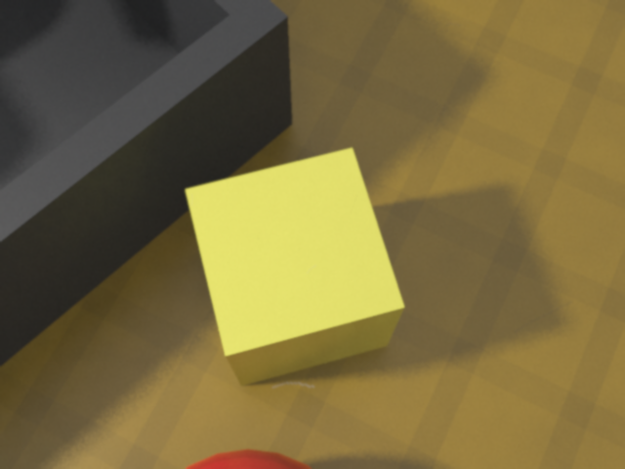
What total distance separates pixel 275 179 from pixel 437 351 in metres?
0.10

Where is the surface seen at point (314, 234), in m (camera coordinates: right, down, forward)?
(0.001, 0.000, 0.248)

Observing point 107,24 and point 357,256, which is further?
point 107,24

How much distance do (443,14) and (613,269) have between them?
0.443 feet

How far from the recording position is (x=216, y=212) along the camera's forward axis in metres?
0.25

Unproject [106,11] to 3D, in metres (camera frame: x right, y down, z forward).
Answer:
(-0.092, -0.100, 0.343)

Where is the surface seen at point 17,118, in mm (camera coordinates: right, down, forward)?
(-125, -49, 324)

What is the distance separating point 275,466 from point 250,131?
0.13 metres

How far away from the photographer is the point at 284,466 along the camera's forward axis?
9.05 inches

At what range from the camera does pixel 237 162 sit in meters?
0.31

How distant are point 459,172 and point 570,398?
99 mm

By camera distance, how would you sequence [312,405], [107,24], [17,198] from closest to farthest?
1. [17,198]
2. [312,405]
3. [107,24]

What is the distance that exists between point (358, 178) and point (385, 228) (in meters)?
0.06

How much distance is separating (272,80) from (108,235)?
0.271 feet

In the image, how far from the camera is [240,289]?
9.51 inches

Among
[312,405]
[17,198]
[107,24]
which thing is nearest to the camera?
[17,198]

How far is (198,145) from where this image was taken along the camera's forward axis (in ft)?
0.91

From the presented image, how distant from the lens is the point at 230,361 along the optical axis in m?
0.24

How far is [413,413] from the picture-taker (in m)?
0.28

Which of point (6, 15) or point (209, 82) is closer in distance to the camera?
point (209, 82)

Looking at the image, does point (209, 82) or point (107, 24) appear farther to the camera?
point (107, 24)

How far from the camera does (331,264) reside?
0.802 ft

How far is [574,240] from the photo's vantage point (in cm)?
30.9
